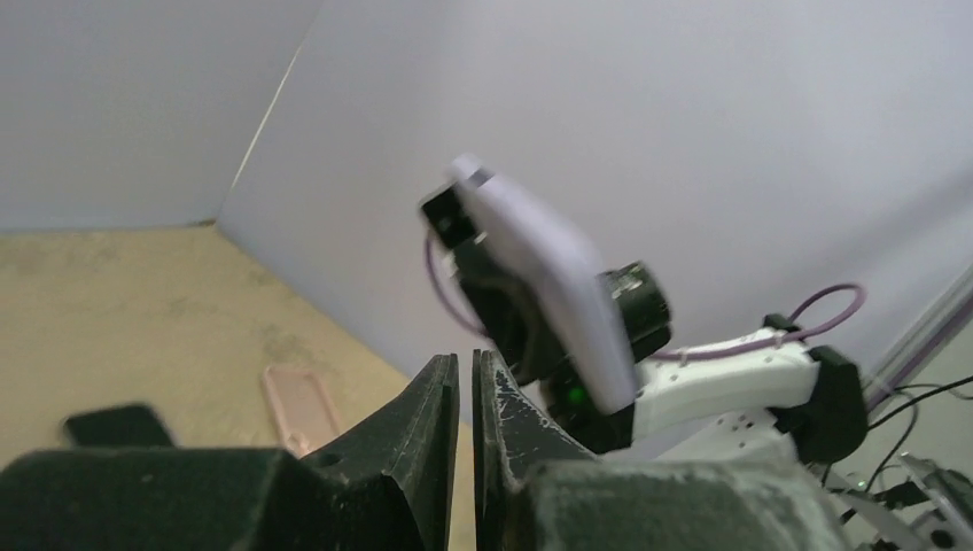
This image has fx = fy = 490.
- Left/right offset of the phone with respect to the end effector? No need to be exact. Reply in plain English.
- It's 32 cm to the left.
- Along the direction of approach, how far does the phone lie ahead of the tips? No need to be exact. Reply in plain English.
- 12 cm ahead.
